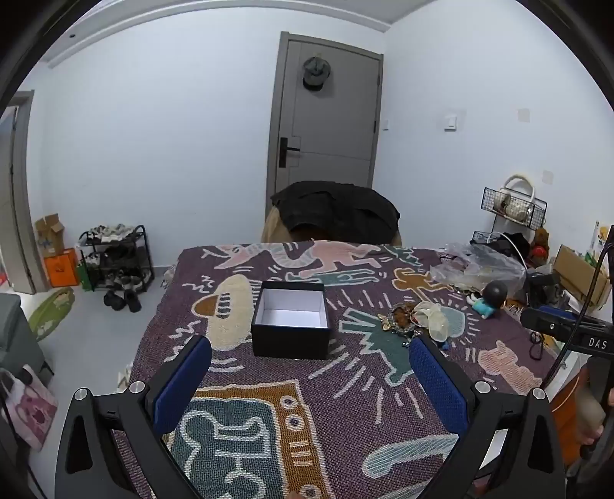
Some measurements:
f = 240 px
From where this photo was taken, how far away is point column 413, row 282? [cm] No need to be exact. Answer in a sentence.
Looking through the camera, point column 413, row 282 is about 56cm away.

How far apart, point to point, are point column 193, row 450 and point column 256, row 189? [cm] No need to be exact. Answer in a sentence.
The 3D distance between point column 193, row 450 and point column 256, row 189 comes to 178cm.

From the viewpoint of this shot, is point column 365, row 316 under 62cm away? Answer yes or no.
Yes

